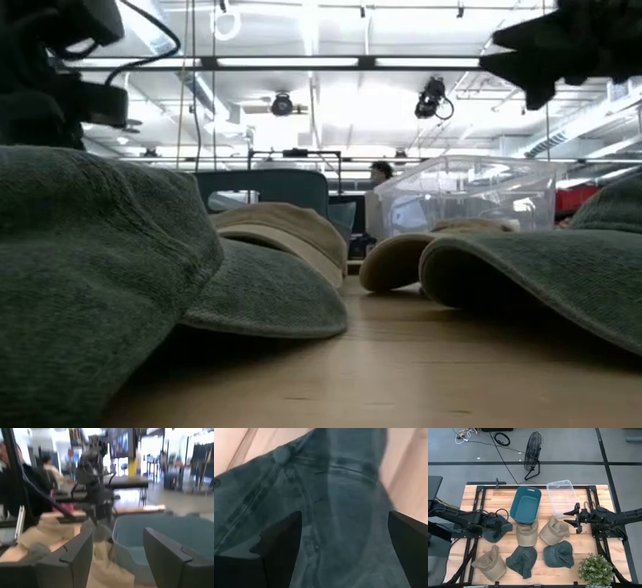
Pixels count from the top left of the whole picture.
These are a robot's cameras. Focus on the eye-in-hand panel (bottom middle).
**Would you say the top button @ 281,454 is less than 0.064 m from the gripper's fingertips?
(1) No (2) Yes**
(1)

